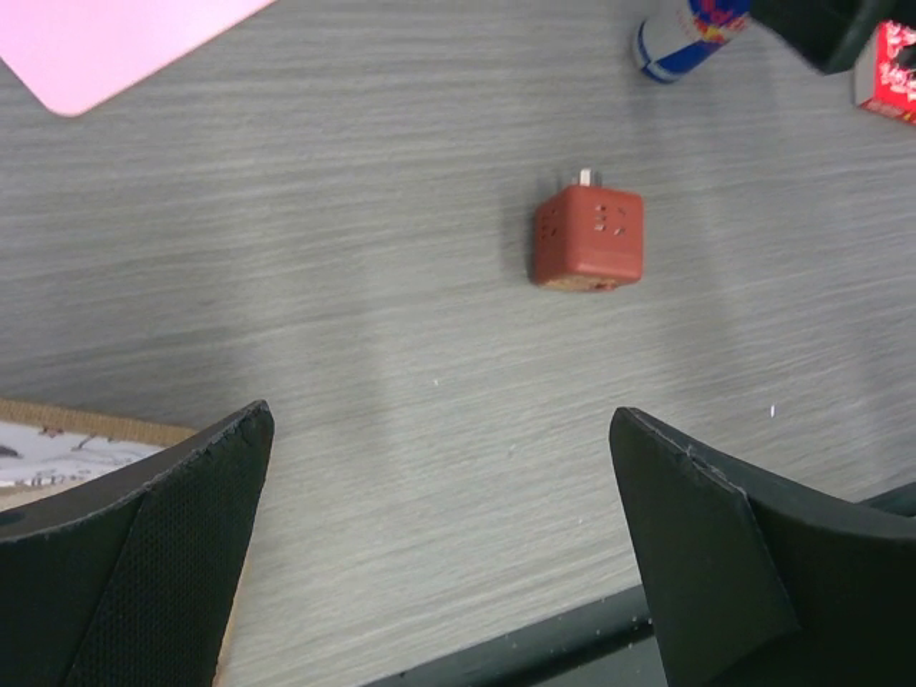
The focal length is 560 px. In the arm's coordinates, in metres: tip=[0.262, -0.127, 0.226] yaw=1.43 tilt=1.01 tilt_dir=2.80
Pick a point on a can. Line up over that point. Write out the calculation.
Can: pixel (689, 29)
Spot straight below the gripper: (348, 411)
Offset right in the image ~ 0.216 m
Offset up in the image ~ 0.258 m
Image right, in the arm's axes = (cos(yaw), sin(yaw)) = (cos(1.43), sin(1.43)) = (0.140, 0.990)
Image up, in the arm's axes = (-sin(yaw), cos(yaw)) = (-0.990, 0.140)
Move = offset right * image right + offset up * image up = 0.216 * (0.140, 0.990) + 0.258 * (-0.990, 0.140) = (-0.225, 0.250) m
New position = tip + move = (0.262, -0.127) + (-0.225, 0.250) = (0.037, 0.123) m
Length of the move = sqrt((-0.225)**2 + 0.250**2) = 0.336 m
Lined up to begin with (within 0.02 m)? 0.336 >= 0.02, so no
